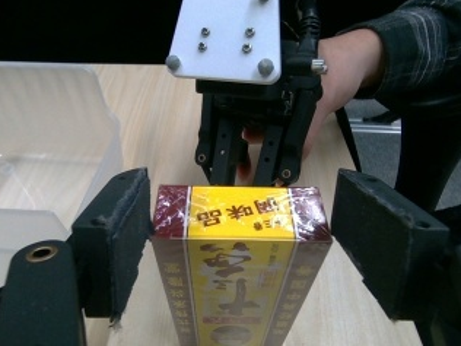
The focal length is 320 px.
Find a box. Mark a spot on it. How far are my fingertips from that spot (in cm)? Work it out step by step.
Where the fingertips would meet: pixel (241, 192), depth ≈ 11.4 cm
Box: pixel (242, 240), depth ≈ 8.8 cm
Forward = object depth - fingertip depth = 8.8 - 11.4 = -2.6 cm
Right of the fingertips ≈ -0.2 cm
Down from the fingertips ≈ 1.2 cm
Distance = √(forward² + right² + down²) = √((-2.6)² + (-0.2)² + 1.2²) = 2.9 cm
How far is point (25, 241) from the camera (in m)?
0.186
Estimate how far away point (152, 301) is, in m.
0.207
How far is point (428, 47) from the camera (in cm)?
26.2
